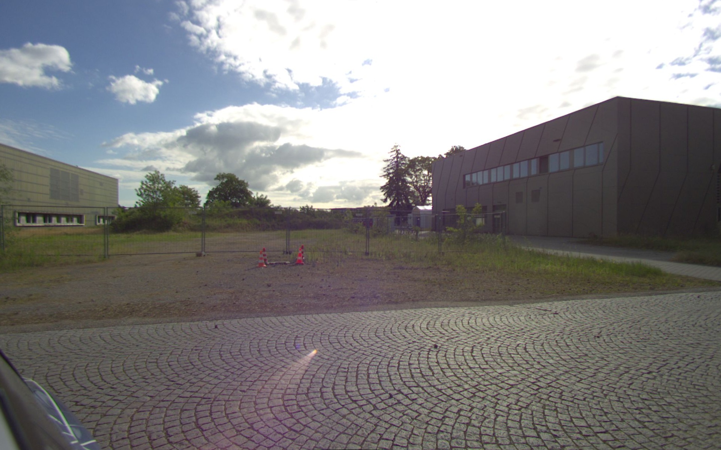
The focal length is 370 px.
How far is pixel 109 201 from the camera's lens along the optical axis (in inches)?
2905

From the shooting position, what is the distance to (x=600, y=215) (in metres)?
27.6

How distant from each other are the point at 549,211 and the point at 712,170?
38.0 feet

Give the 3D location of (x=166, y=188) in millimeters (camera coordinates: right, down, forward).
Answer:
(-25046, -4525, 49895)

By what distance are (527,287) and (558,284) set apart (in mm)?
882

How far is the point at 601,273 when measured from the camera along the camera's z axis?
11.1 metres

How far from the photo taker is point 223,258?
15.4m

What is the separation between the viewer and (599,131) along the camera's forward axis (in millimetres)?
27809

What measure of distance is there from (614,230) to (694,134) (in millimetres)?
9976

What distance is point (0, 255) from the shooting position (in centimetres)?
1362

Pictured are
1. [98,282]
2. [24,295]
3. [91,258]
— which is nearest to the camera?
[24,295]

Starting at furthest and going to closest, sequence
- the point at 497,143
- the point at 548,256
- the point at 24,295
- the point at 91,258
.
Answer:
1. the point at 497,143
2. the point at 548,256
3. the point at 91,258
4. the point at 24,295

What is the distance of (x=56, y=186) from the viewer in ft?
180

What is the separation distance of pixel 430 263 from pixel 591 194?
70.8 feet

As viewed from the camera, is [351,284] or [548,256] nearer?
[351,284]

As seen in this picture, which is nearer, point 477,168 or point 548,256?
point 548,256

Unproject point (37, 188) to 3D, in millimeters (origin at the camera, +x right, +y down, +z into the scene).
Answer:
(-42700, -4671, 50362)

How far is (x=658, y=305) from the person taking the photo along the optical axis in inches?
266

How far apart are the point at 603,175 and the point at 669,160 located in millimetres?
4904

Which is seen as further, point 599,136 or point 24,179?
point 24,179

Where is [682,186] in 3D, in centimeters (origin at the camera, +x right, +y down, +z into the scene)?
(2444, -272, 2793)

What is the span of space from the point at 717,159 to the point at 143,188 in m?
59.0

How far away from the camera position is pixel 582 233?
29328 mm
